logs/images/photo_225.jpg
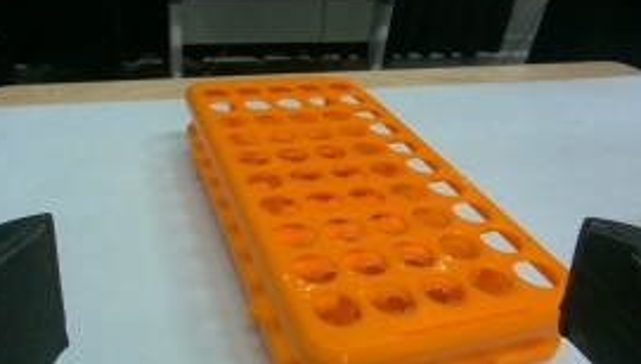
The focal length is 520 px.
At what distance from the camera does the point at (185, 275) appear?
25.8 centimeters
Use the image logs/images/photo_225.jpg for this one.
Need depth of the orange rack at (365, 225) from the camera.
23.6 centimeters
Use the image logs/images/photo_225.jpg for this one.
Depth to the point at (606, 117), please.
52.7 centimeters
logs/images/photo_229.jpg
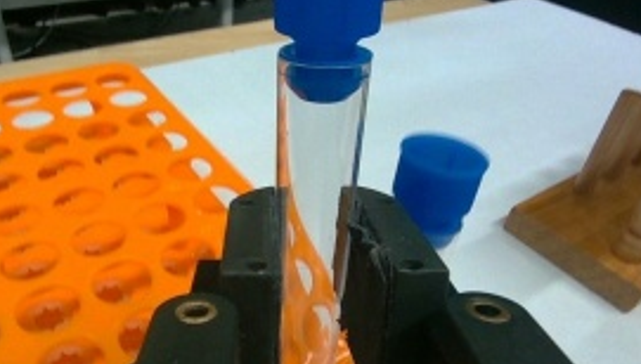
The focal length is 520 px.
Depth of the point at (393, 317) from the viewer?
7.6 centimeters
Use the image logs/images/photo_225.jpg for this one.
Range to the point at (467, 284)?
20.7 centimeters
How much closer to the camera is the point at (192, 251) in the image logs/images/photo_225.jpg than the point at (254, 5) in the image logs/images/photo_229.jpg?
208.7 centimeters
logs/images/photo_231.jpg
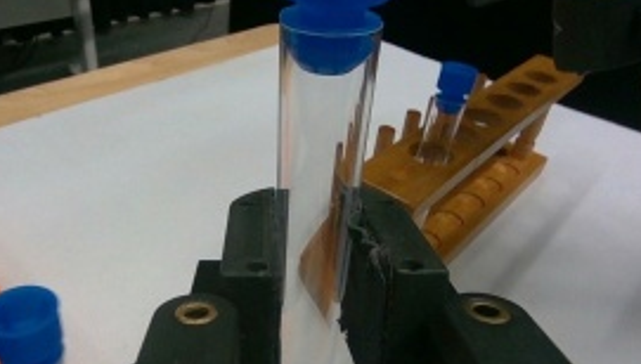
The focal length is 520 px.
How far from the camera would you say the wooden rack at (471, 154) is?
26.1 centimeters
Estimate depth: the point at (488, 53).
103.7 centimeters
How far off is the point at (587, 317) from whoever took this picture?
30.3 centimeters
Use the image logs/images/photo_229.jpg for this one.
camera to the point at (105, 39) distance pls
191.4 centimeters
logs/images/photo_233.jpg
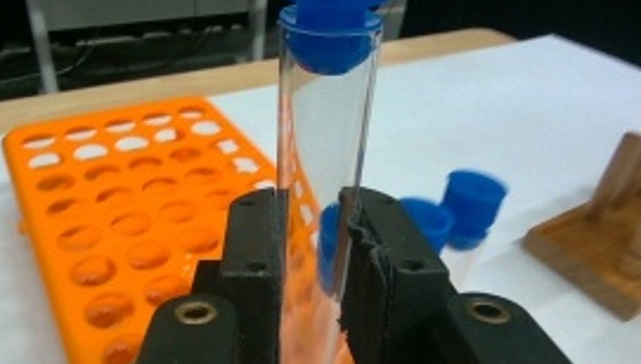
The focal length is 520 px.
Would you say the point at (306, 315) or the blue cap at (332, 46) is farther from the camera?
the point at (306, 315)
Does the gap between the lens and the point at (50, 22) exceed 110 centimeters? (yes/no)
yes
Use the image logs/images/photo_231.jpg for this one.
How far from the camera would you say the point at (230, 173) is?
37.2 centimeters
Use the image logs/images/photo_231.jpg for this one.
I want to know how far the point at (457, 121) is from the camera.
25.0 centimeters
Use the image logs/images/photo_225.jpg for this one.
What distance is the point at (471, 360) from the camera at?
20.7 centimeters
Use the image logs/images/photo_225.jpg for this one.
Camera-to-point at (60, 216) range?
28.4 centimeters
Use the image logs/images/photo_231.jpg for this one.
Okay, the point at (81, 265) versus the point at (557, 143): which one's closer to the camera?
the point at (81, 265)
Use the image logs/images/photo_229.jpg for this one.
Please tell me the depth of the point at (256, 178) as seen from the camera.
28.6 centimeters
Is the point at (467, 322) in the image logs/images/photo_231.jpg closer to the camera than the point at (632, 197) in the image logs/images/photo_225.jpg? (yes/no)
yes
